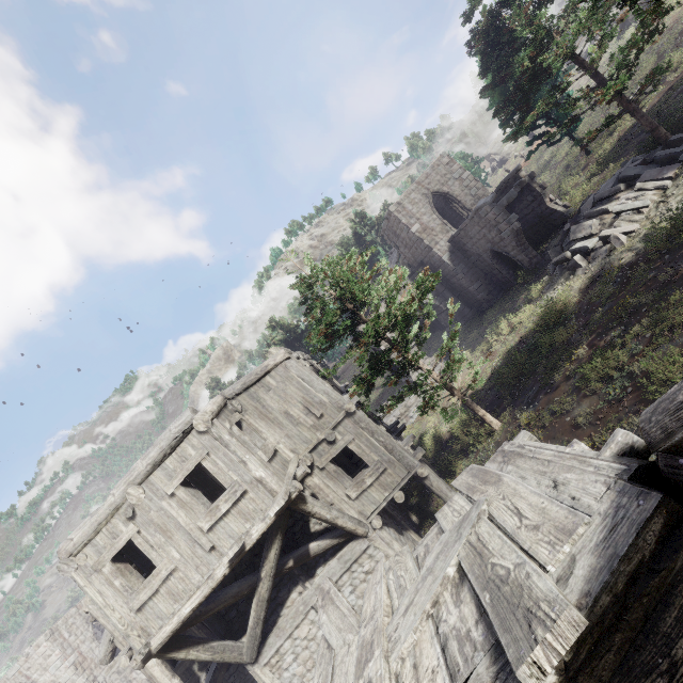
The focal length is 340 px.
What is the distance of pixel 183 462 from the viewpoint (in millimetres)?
8164

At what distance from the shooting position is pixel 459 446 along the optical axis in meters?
15.5

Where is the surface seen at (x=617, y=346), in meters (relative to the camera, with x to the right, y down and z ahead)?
(7.86, 0.14, 9.73)

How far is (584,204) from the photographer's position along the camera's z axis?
16.2 m

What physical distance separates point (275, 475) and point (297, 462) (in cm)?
147

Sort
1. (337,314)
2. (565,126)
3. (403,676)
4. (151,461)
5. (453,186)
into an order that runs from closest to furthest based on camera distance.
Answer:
(403,676) < (151,461) < (337,314) < (565,126) < (453,186)

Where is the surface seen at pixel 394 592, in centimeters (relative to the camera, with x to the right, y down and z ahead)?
(63, 302, 410)

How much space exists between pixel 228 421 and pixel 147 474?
2.14m

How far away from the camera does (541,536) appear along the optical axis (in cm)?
266

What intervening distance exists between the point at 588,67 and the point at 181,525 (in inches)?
848

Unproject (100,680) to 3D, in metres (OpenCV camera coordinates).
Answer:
(-14.61, 20.57, 20.73)

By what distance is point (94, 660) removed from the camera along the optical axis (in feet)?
69.9

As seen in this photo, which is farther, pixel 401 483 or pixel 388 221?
pixel 388 221

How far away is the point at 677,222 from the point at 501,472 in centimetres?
1190

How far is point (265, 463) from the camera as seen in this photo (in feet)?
27.9

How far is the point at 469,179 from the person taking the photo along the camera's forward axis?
24109mm

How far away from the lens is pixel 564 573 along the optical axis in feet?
7.62

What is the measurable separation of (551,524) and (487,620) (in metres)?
0.86

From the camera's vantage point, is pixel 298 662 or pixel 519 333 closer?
pixel 298 662

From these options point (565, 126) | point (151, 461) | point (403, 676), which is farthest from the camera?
point (565, 126)

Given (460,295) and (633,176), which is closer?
(633,176)

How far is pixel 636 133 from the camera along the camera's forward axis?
18.0m

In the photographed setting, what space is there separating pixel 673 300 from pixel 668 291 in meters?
0.64
